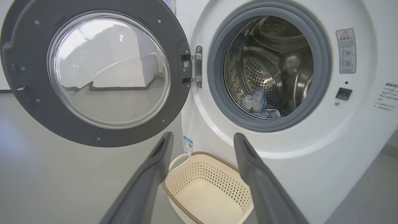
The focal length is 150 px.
* **point-to-point distance the spot at <361, 83>–the washing machine at <310, 149>:** 0.17 m
* **real distance the clothes at <258, 104> to the cream basket at <208, 187>:** 0.37 m
* **range to the clothes at <258, 104>:** 0.55 m
* **est. distance the spot at <36, 193> to the spot at <325, 180>:** 0.93 m
* **which farther the washing machine at <310, 149> vs the spot at <244, 55>:** the spot at <244, 55>
* **far object the cream basket at <208, 187> vs the spot at <230, 108>:** the cream basket at <208, 187>
